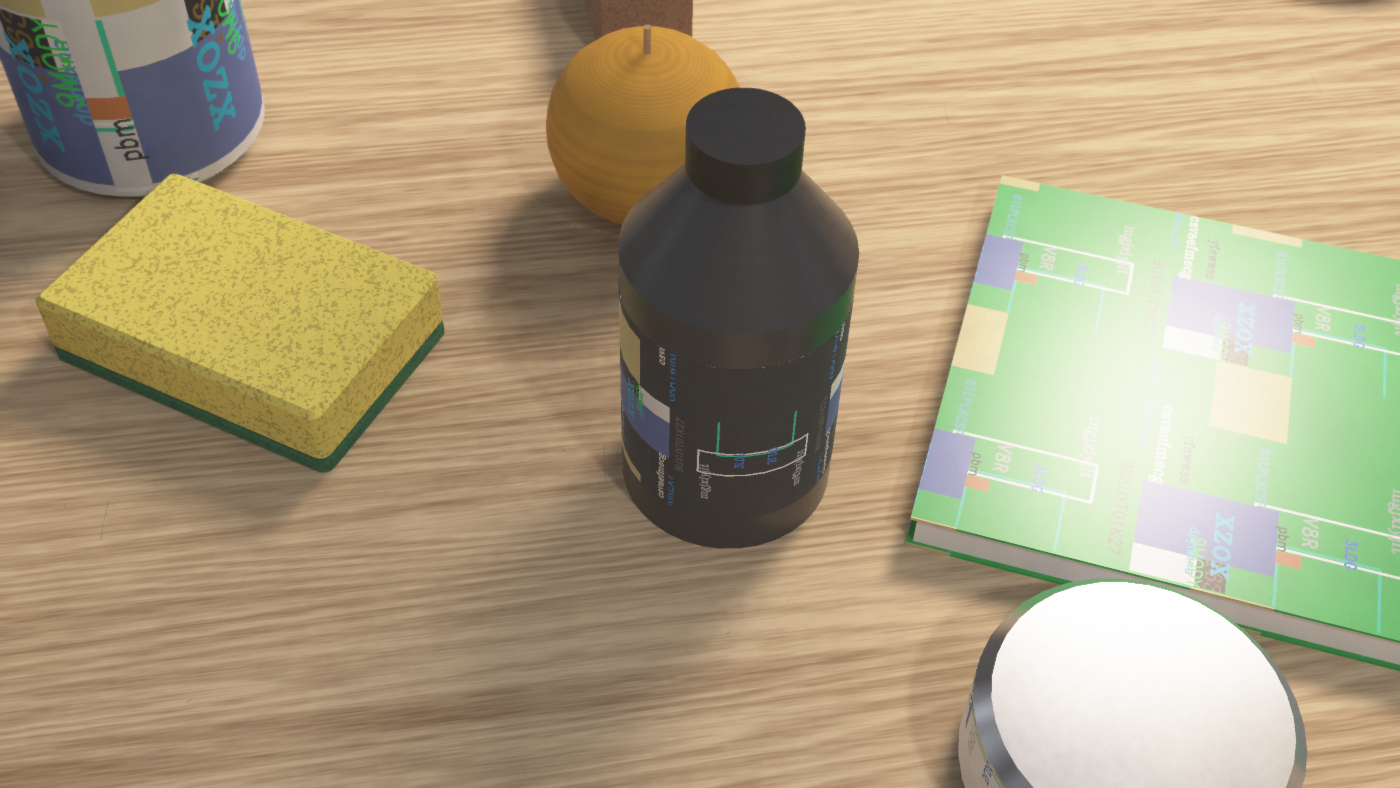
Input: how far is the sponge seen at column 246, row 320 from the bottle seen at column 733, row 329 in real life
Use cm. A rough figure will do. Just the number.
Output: 17
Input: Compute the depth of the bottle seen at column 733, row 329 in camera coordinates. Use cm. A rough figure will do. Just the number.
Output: 41
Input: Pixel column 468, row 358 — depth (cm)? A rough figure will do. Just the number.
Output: 53
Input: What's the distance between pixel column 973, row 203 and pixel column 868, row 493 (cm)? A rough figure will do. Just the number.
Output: 14
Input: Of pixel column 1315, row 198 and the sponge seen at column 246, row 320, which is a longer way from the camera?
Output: pixel column 1315, row 198
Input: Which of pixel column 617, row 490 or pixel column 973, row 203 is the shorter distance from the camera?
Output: pixel column 617, row 490
